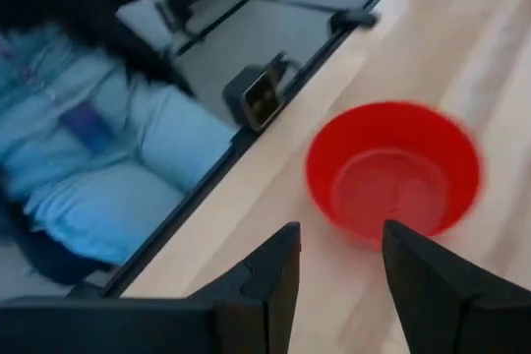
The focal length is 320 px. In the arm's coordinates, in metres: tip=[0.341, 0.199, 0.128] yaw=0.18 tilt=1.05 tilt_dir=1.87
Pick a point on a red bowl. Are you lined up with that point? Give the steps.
Red bowl: pixel (392, 160)
Where the gripper would land if it went straight down: (362, 327)
Gap right in the image ≈ 0.038 m
Gap up in the image ≈ 0.127 m
Image right, in the arm's axes = (cos(yaw), sin(yaw)) = (cos(0.18), sin(0.18)) = (0.984, 0.179)
Image up, in the arm's axes = (-sin(yaw), cos(yaw)) = (-0.179, 0.984)
Move = gap right · image right + gap up · image up = 0.038 · (0.984, 0.179) + 0.127 · (-0.179, 0.984) = (0.015, 0.132) m
Goal = tip + move = (0.341, 0.199) + (0.015, 0.132) = (0.356, 0.331) m
Length of the move = √(0.015² + 0.132²) = 0.133 m
Lined up (within 0.02 m)? 0.133 ≥ 0.02, so no
